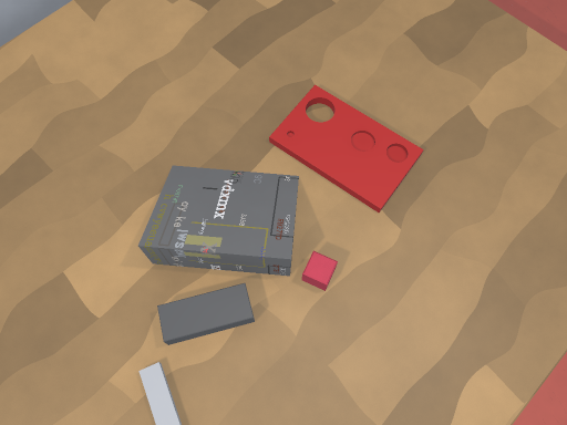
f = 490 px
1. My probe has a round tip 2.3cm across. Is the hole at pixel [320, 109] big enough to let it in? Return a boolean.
true
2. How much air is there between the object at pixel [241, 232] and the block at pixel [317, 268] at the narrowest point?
1.3cm
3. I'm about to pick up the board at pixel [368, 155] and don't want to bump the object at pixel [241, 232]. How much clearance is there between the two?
1.5cm
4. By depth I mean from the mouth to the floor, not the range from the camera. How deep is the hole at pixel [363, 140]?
0.5cm
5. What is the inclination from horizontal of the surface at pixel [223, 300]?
0°
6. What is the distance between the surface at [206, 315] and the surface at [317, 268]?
11.7cm
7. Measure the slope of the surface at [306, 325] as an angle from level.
0°
